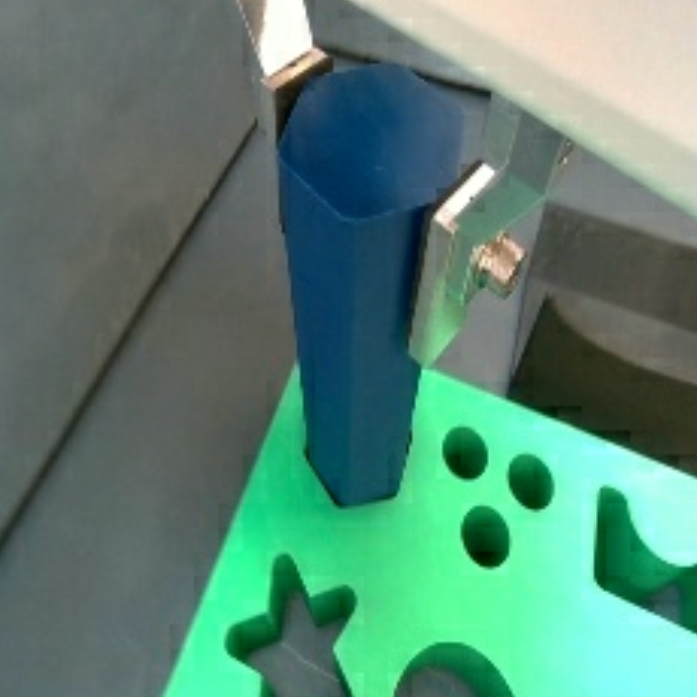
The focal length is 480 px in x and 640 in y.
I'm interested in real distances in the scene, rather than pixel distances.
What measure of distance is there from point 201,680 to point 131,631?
7.6 cm

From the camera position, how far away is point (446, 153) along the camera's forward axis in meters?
0.12

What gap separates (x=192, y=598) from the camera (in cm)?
24.8

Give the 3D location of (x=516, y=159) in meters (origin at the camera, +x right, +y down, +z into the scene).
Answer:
(0.037, -0.031, 0.105)

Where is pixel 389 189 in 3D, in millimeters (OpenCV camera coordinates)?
(10, -29, 115)

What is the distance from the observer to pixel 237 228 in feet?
1.21

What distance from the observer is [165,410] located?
0.30 meters

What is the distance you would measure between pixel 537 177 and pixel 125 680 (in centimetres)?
25.1

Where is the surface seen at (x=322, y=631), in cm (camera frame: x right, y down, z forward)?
(-1.3, 10.9, 24.0)

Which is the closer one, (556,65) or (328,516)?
(556,65)

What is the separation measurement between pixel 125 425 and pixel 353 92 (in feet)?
0.76

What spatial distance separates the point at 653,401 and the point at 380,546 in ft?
0.53

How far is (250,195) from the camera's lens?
15.18 inches

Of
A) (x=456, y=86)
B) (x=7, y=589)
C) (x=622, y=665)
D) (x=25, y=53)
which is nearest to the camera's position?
(x=622, y=665)

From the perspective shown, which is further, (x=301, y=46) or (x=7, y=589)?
(x=7, y=589)

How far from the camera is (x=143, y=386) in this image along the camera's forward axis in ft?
1.00

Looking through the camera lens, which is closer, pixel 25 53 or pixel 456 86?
pixel 25 53

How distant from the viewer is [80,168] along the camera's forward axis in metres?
0.30

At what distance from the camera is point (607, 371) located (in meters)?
0.26

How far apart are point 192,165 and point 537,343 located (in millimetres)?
272

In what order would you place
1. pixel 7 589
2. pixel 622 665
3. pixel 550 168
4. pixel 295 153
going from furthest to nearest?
pixel 7 589 → pixel 622 665 → pixel 295 153 → pixel 550 168

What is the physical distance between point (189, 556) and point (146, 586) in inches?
0.97

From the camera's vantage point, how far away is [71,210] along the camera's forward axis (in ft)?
0.97
